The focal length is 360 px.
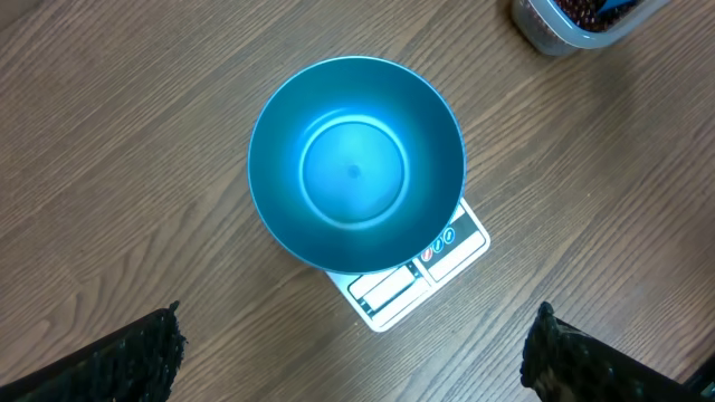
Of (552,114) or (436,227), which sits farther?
(552,114)

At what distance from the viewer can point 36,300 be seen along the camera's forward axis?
35.8 cm

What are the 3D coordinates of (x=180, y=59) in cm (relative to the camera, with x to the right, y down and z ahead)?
(-18.3, -14.6, 37.1)

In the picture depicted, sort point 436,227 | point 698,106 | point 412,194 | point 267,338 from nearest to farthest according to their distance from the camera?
point 436,227 < point 412,194 < point 267,338 < point 698,106

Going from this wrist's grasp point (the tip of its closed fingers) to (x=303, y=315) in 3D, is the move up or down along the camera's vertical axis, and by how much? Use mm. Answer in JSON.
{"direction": "down", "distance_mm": 83}

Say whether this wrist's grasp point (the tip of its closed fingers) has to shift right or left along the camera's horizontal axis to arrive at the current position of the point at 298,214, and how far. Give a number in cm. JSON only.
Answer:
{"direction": "left", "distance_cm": 5.2}

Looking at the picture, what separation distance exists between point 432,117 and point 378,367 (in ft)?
0.847

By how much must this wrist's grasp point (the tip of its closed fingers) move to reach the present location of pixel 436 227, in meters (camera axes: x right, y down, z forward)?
(0.062, -0.013, 0.193)

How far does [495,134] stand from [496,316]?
7.66 inches

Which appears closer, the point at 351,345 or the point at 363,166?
the point at 363,166

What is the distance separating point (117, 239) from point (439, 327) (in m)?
0.342

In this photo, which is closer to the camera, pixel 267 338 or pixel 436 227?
pixel 436 227

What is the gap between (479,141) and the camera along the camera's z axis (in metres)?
0.387

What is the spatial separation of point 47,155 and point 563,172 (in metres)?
0.537

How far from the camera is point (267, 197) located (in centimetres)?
28.8

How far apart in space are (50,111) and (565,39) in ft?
1.647

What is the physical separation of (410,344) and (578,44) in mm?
330

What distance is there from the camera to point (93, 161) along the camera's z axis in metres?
0.364

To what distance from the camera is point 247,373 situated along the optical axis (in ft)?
1.209

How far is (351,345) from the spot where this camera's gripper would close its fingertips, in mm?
303

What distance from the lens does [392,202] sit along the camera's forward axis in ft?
1.124

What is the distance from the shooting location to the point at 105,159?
365 millimetres

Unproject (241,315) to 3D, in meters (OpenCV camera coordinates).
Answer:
(-0.119, 0.116, 0.369)

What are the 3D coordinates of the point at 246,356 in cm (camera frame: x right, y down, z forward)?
(-11.5, 15.8, 36.9)

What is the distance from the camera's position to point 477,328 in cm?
38.4

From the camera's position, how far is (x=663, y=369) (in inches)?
15.60

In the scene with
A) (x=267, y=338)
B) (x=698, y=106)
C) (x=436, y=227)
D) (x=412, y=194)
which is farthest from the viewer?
(x=698, y=106)
